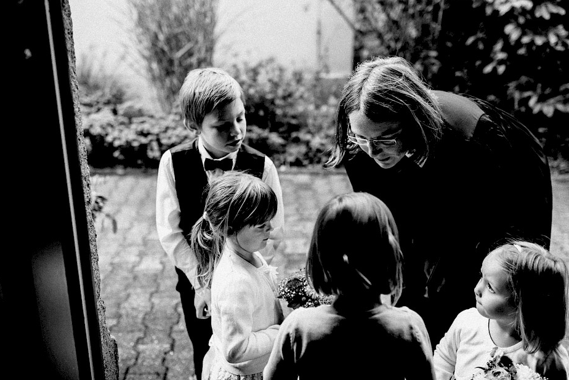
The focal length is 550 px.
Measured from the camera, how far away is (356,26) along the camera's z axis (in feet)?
24.7

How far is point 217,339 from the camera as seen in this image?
2.18 meters

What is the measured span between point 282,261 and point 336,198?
308cm

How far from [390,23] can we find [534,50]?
1807 mm

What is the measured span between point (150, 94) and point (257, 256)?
6.32 m

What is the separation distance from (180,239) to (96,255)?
446mm

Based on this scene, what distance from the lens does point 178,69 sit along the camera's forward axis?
24.4 feet

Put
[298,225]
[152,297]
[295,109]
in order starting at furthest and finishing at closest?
[295,109] > [298,225] > [152,297]

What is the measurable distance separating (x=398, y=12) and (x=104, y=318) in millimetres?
6037

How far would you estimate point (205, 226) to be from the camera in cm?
226

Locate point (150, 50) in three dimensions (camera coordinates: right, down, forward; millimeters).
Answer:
(-1818, -1889, 7414)

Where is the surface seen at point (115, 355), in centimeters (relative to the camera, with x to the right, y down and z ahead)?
(-78, 76, 253)

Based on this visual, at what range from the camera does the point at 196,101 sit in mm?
2405

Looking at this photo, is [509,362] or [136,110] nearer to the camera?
[509,362]

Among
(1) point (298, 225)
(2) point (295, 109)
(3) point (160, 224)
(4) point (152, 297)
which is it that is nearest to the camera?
(3) point (160, 224)

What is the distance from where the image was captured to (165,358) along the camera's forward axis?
11.0 ft

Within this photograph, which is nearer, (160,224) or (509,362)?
(509,362)

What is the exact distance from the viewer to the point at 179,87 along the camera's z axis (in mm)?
7420

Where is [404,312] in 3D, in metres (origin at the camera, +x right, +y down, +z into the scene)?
(0.35, 0.36, 1.62)

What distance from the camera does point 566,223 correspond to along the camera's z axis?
5269mm

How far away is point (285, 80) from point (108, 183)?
273 cm

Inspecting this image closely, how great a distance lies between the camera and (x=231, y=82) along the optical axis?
244cm

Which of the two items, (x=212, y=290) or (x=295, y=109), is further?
(x=295, y=109)
